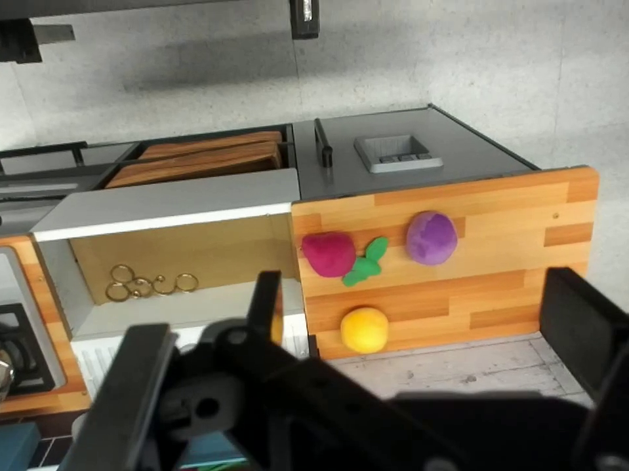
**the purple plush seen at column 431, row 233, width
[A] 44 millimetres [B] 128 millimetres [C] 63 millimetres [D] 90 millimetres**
[C] 63 millimetres

